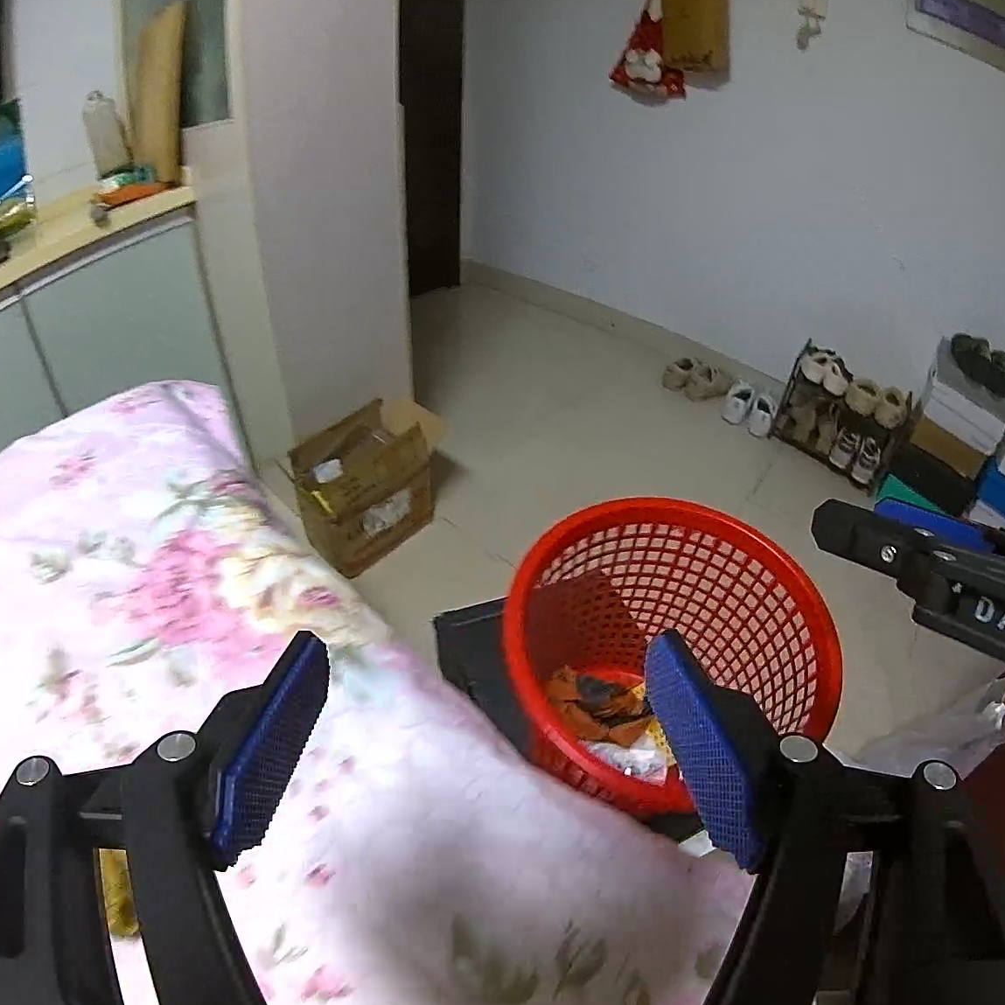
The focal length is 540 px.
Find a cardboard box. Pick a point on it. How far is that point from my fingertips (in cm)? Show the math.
Where the fingertips would meet: at (481, 646), depth ≈ 13.1 cm
Cardboard box: at (363, 486), depth ≈ 103.5 cm
Forward = object depth - fingertip depth = 103.5 - 13.1 = 90.4 cm
Right of the fingertips ≈ -23.1 cm
Down from the fingertips ≈ -7.1 cm
Distance = sqrt(forward^2 + right^2 + down^2) = sqrt(90.4^2 + (-23.1)^2 + (-7.1)^2) = 93.6 cm
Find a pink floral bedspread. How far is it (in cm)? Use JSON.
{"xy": [431, 901], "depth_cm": 16.4}
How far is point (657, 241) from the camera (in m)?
1.71
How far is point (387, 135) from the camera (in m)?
0.80
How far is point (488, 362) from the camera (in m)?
1.81
